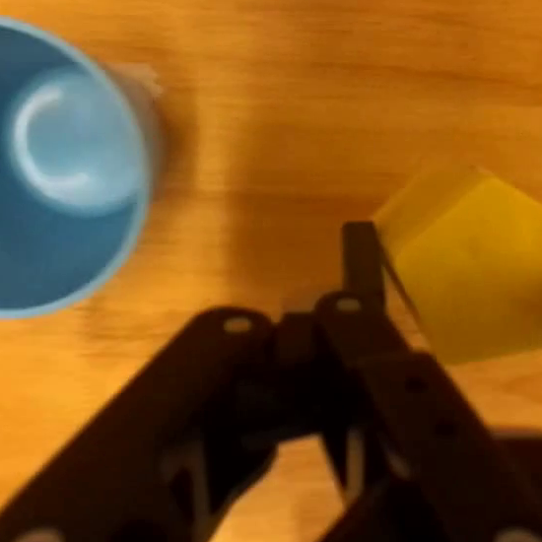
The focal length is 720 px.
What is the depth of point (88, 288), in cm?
20.1
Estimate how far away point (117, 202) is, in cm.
26.8
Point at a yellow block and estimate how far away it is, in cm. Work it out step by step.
Location: (488, 254)
Opposite edges: (468, 167), (507, 353)
Span in pixels = √((507 - 468)² + (353 - 167)²) = 190 px
Real span ≈ 4.2 cm
Distance from the camera = focal length × real span / span in pixels = 720 × 4.2 / 190 = 15.9 cm
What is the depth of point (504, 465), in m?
0.079
